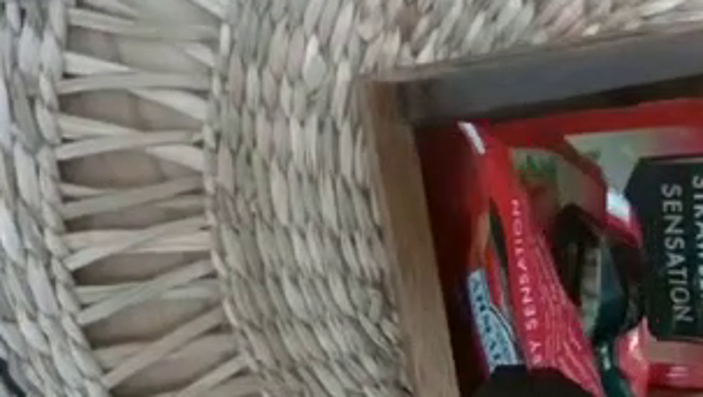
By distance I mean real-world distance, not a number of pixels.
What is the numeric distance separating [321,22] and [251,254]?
6.1cm

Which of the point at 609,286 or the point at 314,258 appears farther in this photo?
the point at 314,258

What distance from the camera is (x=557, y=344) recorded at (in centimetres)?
12.6

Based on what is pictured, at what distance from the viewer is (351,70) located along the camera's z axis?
19.3 cm

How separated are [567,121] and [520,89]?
13 mm

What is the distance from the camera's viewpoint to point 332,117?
0.194m

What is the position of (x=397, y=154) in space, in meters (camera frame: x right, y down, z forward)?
(0.009, -0.008, 0.143)

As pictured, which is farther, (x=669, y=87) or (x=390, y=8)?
(x=390, y=8)

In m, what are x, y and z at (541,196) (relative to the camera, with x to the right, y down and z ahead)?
(0.036, 0.000, 0.137)

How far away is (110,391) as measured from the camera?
203 mm

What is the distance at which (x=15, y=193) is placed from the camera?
0.193 meters

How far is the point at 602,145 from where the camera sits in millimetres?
137

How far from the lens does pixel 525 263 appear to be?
127mm

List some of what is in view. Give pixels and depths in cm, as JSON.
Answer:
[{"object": "red tea sachet", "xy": [697, 270], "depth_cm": 14.2}]

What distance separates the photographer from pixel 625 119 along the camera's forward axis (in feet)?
0.447

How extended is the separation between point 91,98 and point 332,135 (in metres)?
0.058

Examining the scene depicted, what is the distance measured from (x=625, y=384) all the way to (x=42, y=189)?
0.143 metres
